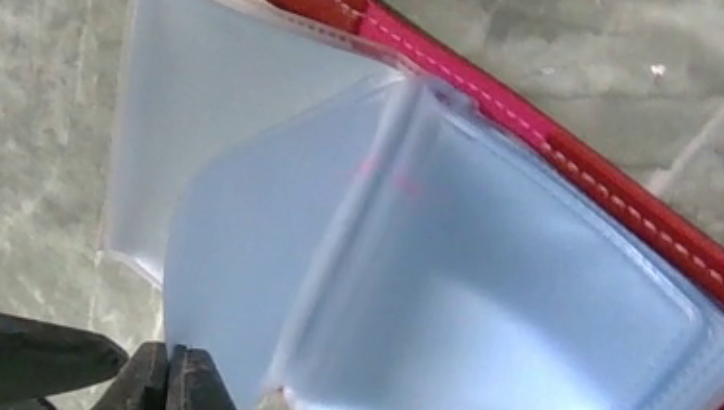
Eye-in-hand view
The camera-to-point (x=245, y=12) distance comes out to 6.8in.
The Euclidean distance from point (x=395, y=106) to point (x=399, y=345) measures 2.1in.
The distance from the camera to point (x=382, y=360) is 7.5in.
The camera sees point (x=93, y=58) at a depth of 9.8in.
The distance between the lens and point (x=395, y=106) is 6.5in.
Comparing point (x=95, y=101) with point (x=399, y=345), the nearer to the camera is point (x=399, y=345).
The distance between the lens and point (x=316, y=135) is 7.0in.
